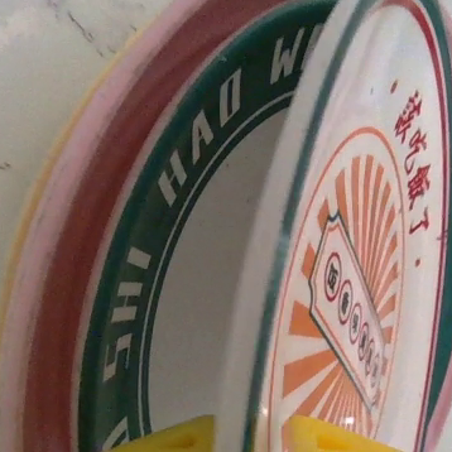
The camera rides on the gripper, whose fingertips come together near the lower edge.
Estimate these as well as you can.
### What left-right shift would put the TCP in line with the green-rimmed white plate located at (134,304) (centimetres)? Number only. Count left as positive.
+3.0

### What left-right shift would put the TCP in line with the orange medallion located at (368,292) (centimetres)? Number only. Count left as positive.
-3.4

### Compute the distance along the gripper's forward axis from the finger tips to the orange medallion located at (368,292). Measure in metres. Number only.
0.064

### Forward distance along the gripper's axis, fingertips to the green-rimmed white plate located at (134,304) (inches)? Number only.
1.3

